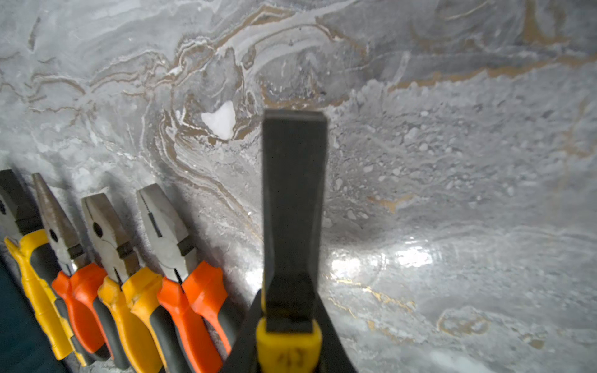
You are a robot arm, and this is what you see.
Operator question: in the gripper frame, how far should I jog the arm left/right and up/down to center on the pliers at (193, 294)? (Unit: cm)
The alignment correction needed for the pliers at (193, 294) in gripper coordinates is 5.9 cm to the left and 2.5 cm down.
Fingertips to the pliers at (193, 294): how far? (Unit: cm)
Distance from the claw tips to the pliers at (193, 294) is estimated at 6.8 cm.
